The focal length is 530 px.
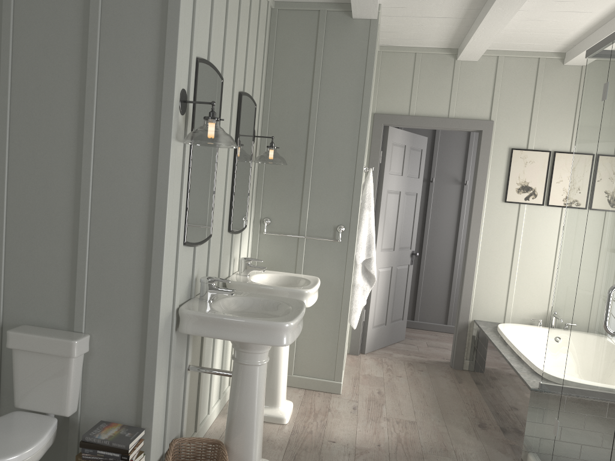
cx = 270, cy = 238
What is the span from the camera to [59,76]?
2.23 metres

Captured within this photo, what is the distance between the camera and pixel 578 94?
173 inches

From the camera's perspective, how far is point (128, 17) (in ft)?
7.07

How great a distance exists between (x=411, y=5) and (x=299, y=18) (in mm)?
766

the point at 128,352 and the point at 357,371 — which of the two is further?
the point at 357,371

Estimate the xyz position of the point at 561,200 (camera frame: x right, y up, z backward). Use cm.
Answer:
(245, 33, -447)

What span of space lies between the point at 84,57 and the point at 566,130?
3940 mm

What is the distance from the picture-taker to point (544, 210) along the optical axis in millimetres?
4514

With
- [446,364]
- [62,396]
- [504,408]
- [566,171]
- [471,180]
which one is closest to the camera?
[62,396]

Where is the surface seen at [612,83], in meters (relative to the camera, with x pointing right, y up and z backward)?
(1.62, 0.74, -2.51)

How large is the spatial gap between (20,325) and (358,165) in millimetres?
2405

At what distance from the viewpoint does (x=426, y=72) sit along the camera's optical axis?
4596mm

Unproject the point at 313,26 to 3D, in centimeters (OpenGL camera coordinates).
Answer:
(31, 150, -374)

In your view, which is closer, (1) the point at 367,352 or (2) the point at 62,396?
(2) the point at 62,396

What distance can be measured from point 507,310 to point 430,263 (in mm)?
1428

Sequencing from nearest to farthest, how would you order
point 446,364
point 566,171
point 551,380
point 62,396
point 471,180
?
1. point 62,396
2. point 551,380
3. point 566,171
4. point 446,364
5. point 471,180

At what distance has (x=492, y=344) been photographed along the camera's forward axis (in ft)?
13.1

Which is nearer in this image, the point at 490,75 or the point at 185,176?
the point at 185,176

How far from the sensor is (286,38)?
3784 millimetres

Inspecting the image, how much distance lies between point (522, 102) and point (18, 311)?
4.14m

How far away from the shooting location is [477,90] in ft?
14.9

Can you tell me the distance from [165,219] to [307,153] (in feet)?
6.06

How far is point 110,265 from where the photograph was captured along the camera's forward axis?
2.26 metres
